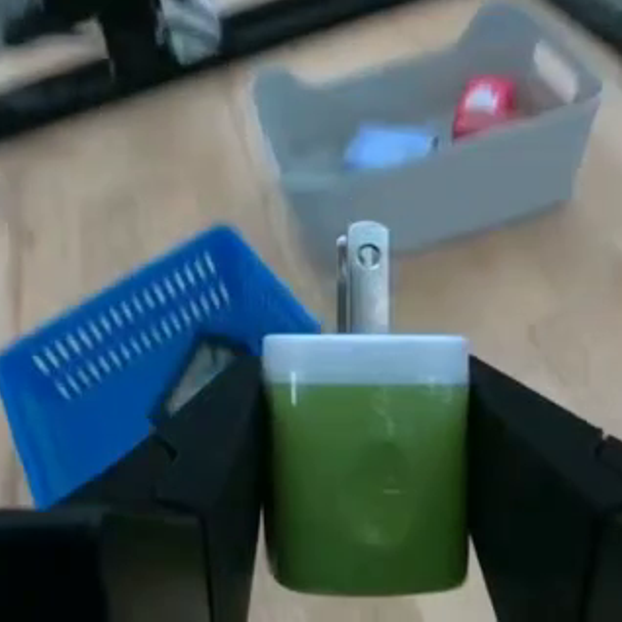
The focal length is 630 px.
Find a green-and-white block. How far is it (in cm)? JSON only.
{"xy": [362, 456], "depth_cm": 8.4}
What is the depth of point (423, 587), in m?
0.08
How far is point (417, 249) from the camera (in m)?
0.40
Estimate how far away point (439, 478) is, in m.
0.09
